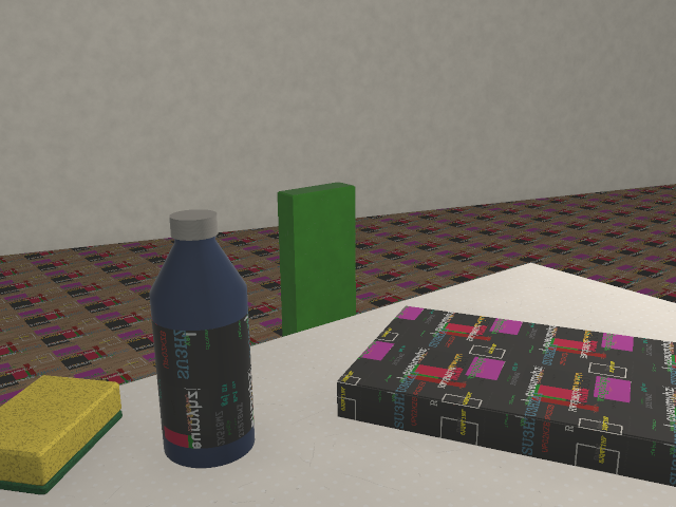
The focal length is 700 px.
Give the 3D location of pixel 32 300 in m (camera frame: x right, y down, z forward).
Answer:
(-1.188, 0.183, 2.714)

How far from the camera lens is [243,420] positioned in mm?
473

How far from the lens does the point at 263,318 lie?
2.510 metres

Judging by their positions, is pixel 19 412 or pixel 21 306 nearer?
pixel 19 412

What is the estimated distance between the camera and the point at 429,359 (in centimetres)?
55.4

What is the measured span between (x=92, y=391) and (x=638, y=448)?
1.224 feet

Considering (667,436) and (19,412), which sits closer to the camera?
(667,436)

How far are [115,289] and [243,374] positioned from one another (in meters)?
2.500

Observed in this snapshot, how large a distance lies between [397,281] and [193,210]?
96.47 inches

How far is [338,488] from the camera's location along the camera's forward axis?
0.443 m

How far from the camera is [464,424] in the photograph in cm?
48.8

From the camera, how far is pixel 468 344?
580mm

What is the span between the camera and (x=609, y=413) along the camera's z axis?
18.56 inches

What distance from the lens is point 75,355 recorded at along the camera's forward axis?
2.225 meters

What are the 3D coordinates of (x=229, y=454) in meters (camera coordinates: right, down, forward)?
(-0.072, 0.134, 0.469)

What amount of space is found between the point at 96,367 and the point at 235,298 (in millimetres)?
1853
